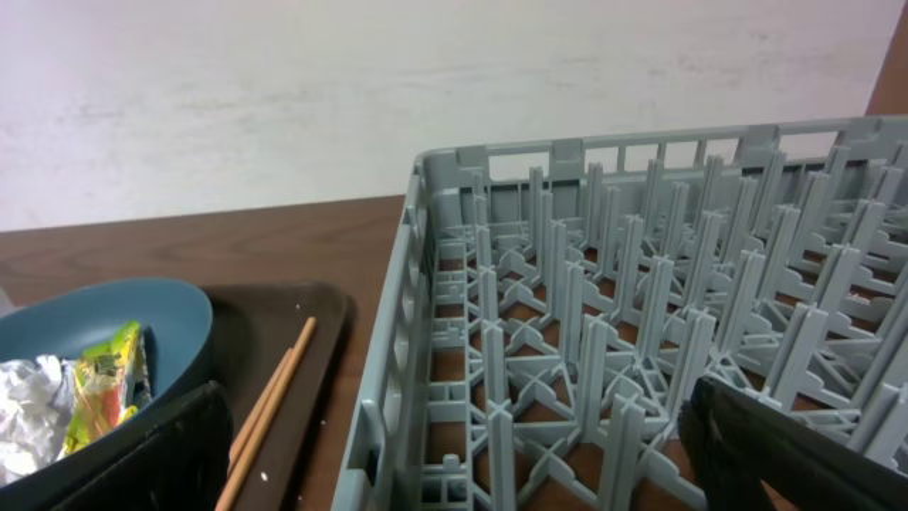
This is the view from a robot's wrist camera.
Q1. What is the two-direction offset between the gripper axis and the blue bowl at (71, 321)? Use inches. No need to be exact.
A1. The gripper should go 12 inches left and 5 inches down.

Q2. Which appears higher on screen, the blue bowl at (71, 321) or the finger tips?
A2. In the photo, the blue bowl at (71, 321) appears higher than the finger tips.

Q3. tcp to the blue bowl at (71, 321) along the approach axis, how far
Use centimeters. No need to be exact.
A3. 24 centimeters.

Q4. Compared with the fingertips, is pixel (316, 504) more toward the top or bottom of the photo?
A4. Pixel (316, 504) is nearer the bottom of the photo than the fingertips.

